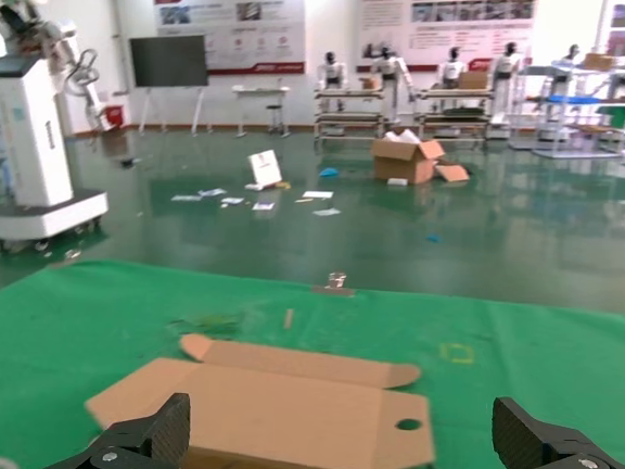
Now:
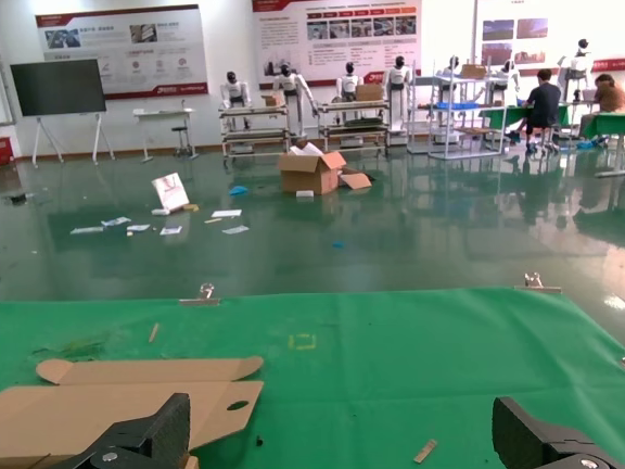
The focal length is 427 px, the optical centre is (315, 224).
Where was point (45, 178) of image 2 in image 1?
[149, 146]
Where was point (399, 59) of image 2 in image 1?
[511, 45]
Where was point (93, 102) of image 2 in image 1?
[197, 77]
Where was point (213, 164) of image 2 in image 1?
[303, 144]
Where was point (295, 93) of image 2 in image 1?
[393, 78]
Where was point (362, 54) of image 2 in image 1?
[469, 39]
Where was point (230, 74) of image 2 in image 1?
[329, 54]
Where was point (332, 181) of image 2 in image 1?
[427, 172]
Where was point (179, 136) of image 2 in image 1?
[273, 114]
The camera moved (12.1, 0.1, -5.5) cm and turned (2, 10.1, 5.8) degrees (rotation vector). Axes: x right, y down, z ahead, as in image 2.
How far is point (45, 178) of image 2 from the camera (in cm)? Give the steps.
Match in image 1: (149, 146)
Lens distortion: small
Without the rotation = (149, 146) rotated by (-2, -10.1, -5.8) degrees = (49, 177)
Disparity in x = 49 − 45 = 4 px, too small to triangulate
Depth by eye ≈ 617.8 cm
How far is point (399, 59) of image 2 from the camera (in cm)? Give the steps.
Match in image 1: (511, 45)
Lens distortion: small
Without the rotation = (511, 45) rotated by (-2, -10.1, -5.8) degrees = (407, 58)
Disparity in x = 407 − 399 = 8 px, too small to triangulate
Depth by eye ≈ 694.7 cm
